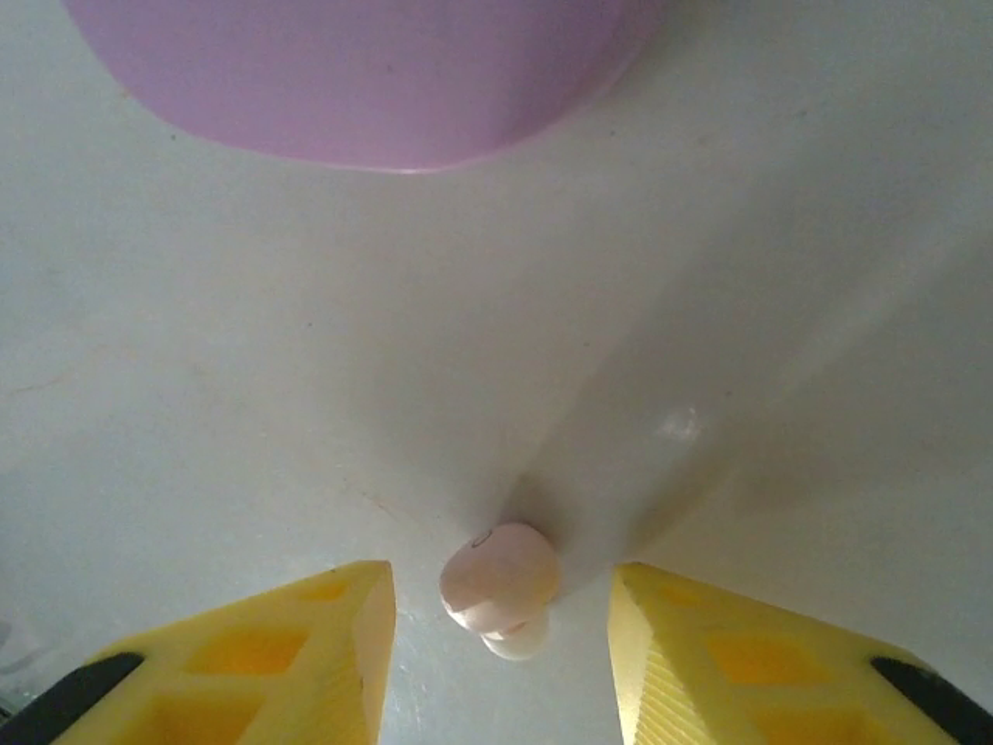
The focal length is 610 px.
Shift needed to aim at the pink earbud, excluding any forward motion? 0.1 centimetres left; 0.4 centimetres up.
What is the distance between the camera and the pink earbud? 9.2 centimetres.
